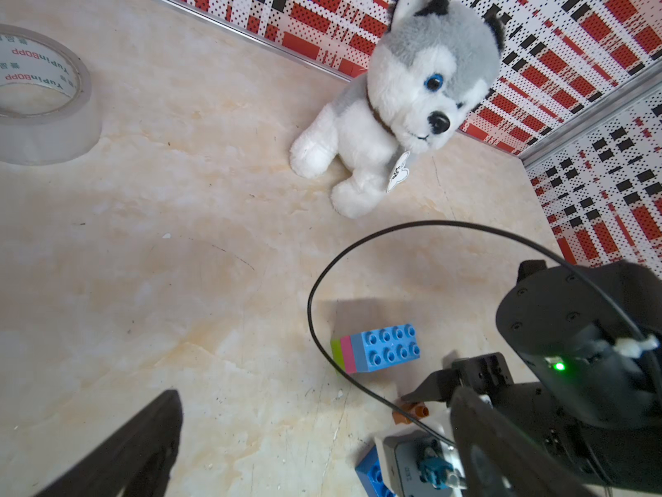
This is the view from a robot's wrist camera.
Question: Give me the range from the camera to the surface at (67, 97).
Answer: 0.251m

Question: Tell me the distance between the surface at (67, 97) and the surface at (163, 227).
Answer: 0.150m

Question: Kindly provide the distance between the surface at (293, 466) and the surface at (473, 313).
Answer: 0.321m

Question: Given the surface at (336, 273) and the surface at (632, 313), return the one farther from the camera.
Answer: the surface at (336, 273)

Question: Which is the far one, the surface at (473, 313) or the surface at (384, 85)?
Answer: the surface at (473, 313)

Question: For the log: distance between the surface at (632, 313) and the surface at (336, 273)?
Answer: 0.239m

